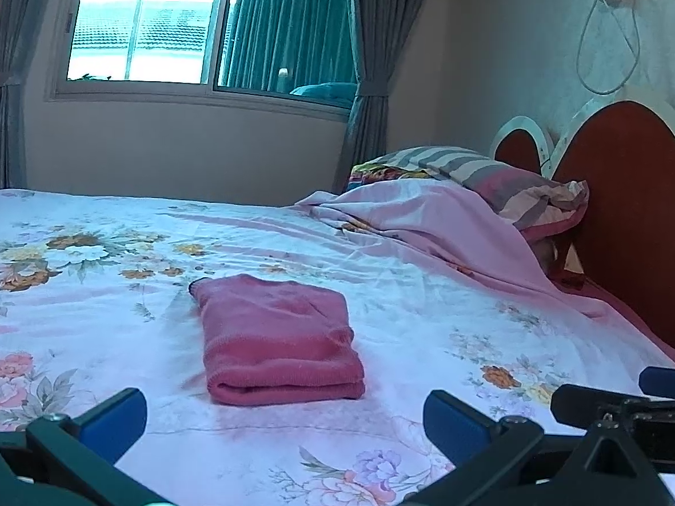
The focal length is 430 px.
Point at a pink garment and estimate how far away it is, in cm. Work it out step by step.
Pixel: (280, 341)
Endpoints: (204, 343), (353, 333)
Size in the image = sqrt((353 - 204)**2 + (343 - 333)**2) = 149 px
Real size ~ 17.3 cm
Distance = focal length * real size / size in the image = 430 * 17.3 / 149 = 49.9 cm
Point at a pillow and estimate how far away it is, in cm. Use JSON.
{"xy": [480, 172], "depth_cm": 109.8}
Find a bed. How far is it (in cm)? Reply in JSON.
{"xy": [12, 315], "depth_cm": 50.5}
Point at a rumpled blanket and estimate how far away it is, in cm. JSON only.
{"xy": [418, 224], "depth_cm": 102.4}
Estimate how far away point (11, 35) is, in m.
1.479
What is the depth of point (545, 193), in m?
1.037
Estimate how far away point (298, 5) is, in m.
2.012
